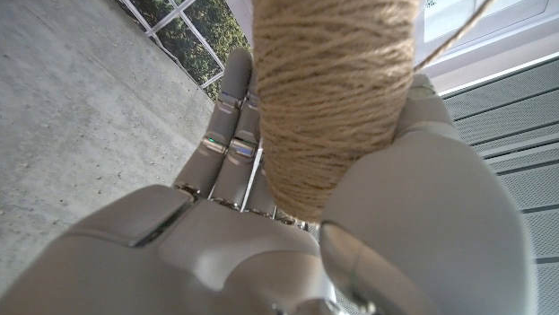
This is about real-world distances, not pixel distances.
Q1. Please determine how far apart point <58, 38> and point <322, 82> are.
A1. 69.7 cm

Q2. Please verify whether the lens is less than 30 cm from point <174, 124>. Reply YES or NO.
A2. NO

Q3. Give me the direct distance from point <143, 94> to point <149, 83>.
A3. 5.0 cm

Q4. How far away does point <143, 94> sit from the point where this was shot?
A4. 62.4 cm

